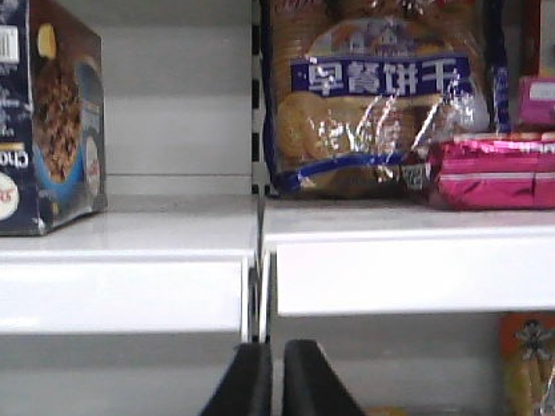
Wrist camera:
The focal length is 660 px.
**Does the camera see the spot at pixel x=250, y=358 from a shorter distance than the spot at pixel x=550, y=36?**
Yes.

**how far away is the spot at pixel x=502, y=362 from the camera in this shot**
61.8 cm.

**Which lies at the greater depth: the spot at pixel x=294, y=408 or the spot at pixel x=510, y=322?**
The spot at pixel x=510, y=322.

